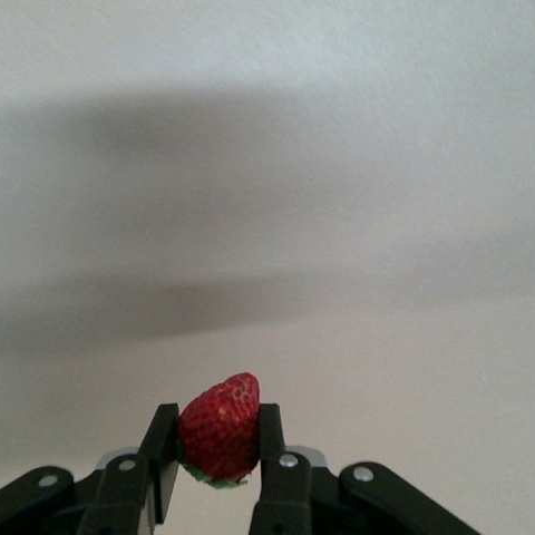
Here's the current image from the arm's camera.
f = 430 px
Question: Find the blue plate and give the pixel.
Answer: No blue plate in view, so I can't say.

Question: Where in the image do you see the strawberry, and how far from the camera (in centimeters)?
Answer: 219,436, 13.9 centimetres

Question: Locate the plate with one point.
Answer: I can't answer that: there isn't a plate in the photo.

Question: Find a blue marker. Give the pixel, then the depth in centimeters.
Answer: This photo doesn't show any blue marker.

